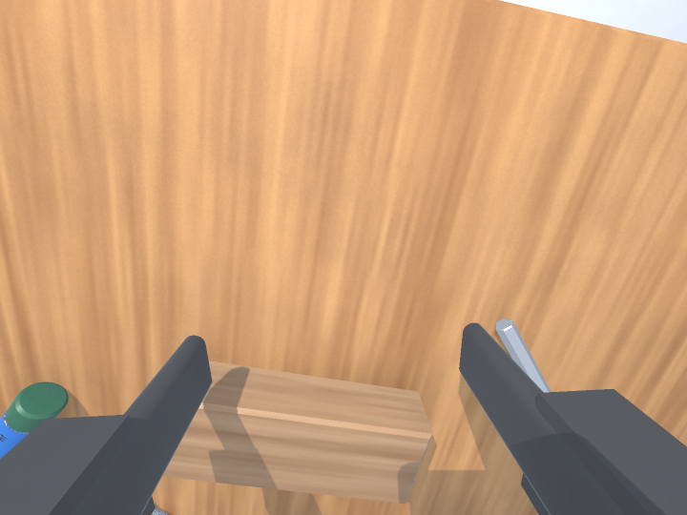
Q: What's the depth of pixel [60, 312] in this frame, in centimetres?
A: Estimated at 12 centimetres.
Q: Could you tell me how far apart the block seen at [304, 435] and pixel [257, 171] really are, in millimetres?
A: approx 96 millimetres
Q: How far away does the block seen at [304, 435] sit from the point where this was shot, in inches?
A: That's 4 inches.
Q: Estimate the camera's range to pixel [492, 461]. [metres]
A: About 0.15 metres.
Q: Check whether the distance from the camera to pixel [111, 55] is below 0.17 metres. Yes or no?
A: yes
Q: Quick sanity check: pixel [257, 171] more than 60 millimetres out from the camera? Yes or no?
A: yes
